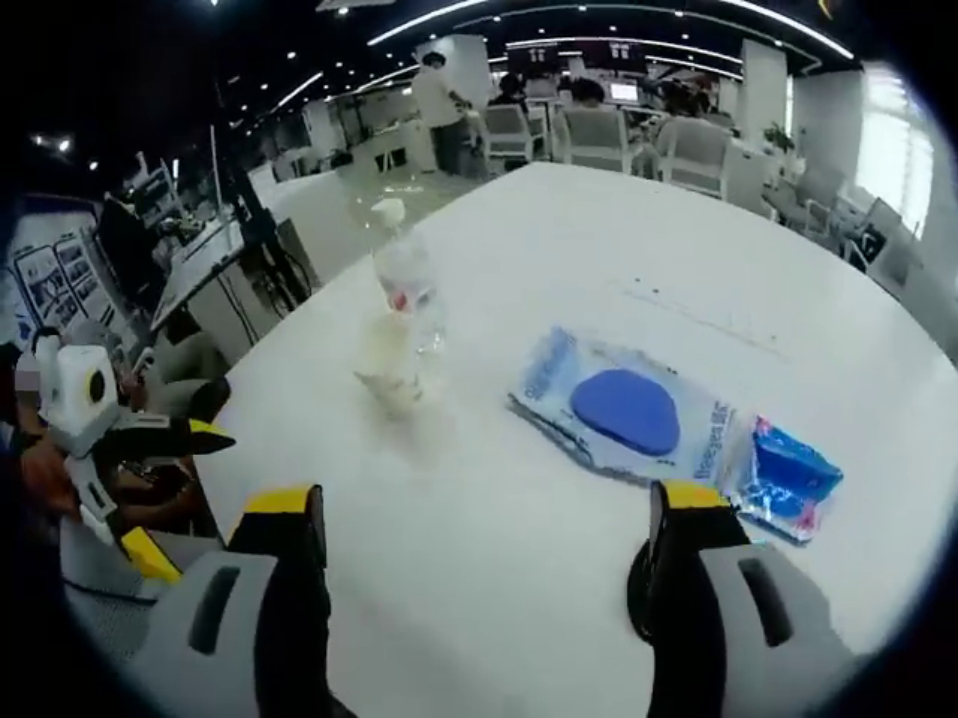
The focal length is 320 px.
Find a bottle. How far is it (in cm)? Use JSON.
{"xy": [404, 268], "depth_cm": 29.1}
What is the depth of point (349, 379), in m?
0.360
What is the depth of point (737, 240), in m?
0.478
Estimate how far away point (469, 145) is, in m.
2.934
